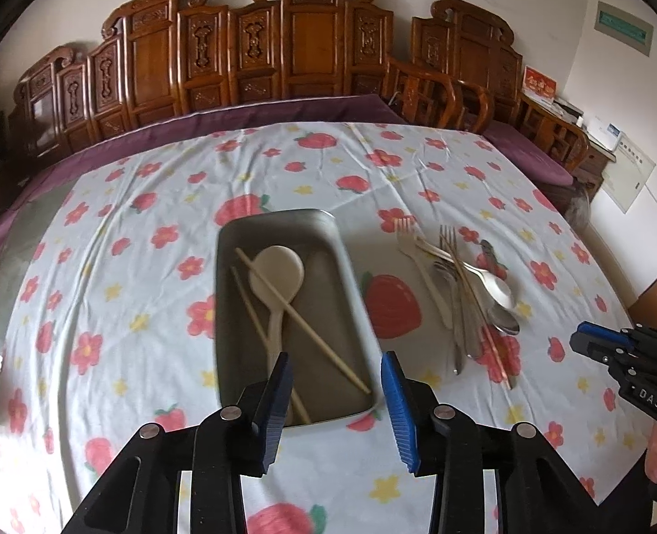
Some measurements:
Find the distance between pixel (x=421, y=332) and the camera. Tell me briefly.
Answer:
Pixel (x=421, y=332) appears at a camera distance of 26.7cm.
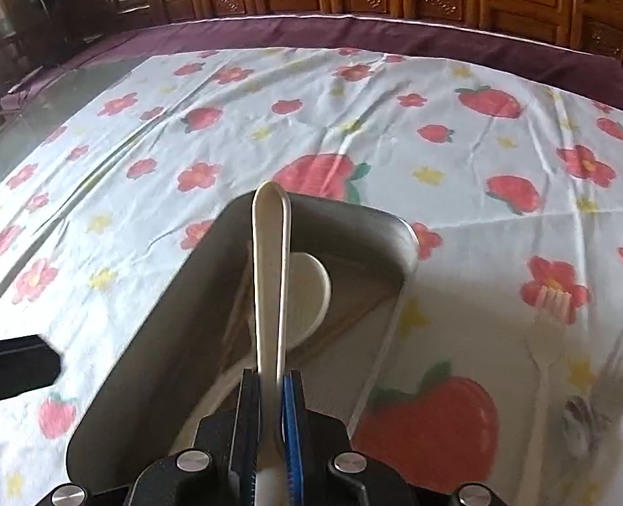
Find the distance between pixel (x=171, y=131) and the camera. Tell me briefly.
Answer:
Pixel (x=171, y=131) appears at a camera distance of 43.8cm.
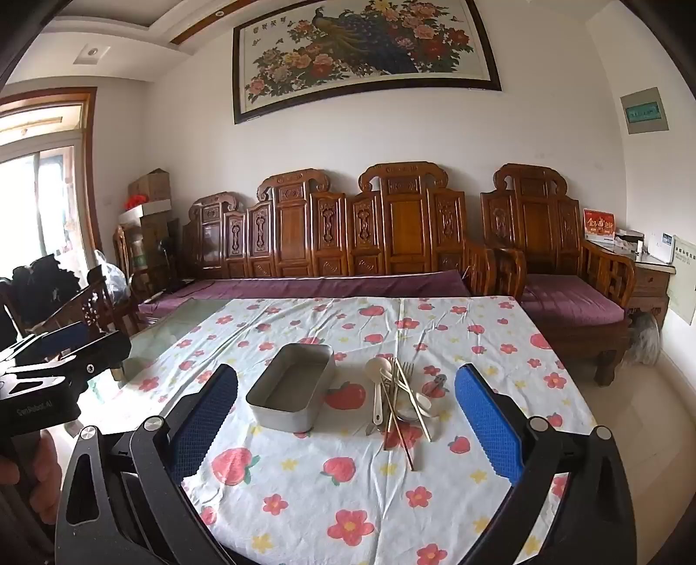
Find the distance between pixel (x=316, y=304) and the camera. Tell me briefly.
Answer:
Pixel (x=316, y=304) appears at a camera distance of 93.2cm.
